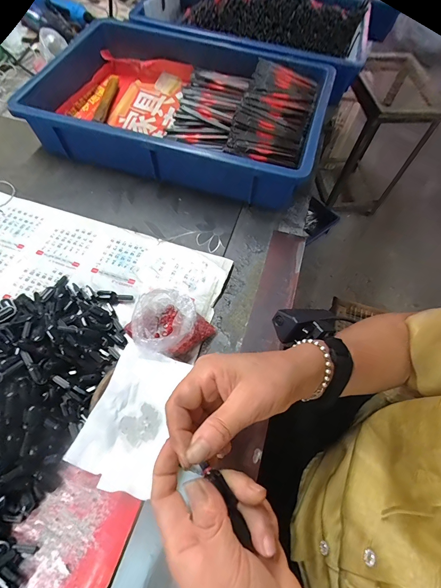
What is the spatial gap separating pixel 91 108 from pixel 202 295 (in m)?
0.431

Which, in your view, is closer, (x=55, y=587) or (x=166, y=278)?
(x=55, y=587)

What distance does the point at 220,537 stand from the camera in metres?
0.173

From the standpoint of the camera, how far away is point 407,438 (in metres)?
0.268

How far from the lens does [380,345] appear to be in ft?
1.034

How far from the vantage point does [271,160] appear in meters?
0.420

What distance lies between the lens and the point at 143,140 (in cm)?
40.7

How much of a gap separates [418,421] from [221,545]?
0.203 metres

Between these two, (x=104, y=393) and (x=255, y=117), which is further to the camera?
(x=255, y=117)

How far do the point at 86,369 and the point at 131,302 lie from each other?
0.096 m

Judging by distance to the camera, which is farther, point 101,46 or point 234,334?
point 101,46

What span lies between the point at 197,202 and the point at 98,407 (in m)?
0.315

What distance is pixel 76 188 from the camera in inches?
18.53

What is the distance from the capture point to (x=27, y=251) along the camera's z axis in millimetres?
407

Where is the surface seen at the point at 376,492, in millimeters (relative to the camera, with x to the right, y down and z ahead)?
(151, 193, 281)

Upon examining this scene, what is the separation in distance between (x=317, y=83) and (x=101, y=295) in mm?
505

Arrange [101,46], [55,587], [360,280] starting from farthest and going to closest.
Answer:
[360,280] → [101,46] → [55,587]

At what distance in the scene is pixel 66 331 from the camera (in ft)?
1.062

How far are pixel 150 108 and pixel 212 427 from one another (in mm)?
577

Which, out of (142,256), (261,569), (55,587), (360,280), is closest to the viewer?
(261,569)

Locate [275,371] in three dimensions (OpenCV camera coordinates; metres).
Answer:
(0.043, 0.061, 0.233)

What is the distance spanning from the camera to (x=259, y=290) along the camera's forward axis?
388mm

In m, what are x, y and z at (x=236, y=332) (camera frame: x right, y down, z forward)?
(0.020, 0.048, 0.361)
